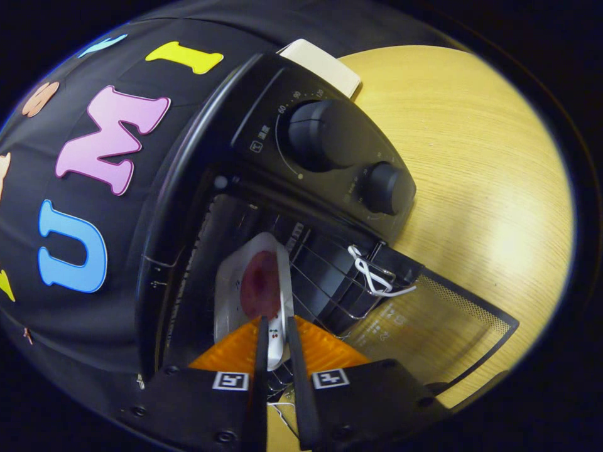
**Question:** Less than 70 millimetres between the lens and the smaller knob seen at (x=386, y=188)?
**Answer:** no

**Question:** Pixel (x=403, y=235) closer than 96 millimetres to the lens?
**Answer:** no

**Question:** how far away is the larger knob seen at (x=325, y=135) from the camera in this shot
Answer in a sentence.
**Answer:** Along the camera's viewing axis, the larger knob seen at (x=325, y=135) is 78 millimetres out.

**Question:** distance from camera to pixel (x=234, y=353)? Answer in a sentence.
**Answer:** The range from the camera to pixel (x=234, y=353) is 79 millimetres.

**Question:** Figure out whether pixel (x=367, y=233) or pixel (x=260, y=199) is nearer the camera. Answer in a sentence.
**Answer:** Between pixel (x=260, y=199) and pixel (x=367, y=233), the one closer to the camera is pixel (x=260, y=199).

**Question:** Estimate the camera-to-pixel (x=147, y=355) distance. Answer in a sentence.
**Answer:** Relative to the camera, pixel (x=147, y=355) sits at a depth of 75 millimetres.

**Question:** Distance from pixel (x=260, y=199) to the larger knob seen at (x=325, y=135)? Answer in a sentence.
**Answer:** The real-world distance between the larger knob seen at (x=325, y=135) and pixel (x=260, y=199) is approximately 43 millimetres.

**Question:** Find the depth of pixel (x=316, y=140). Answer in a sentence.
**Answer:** Pixel (x=316, y=140) is at a depth of 78 millimetres.

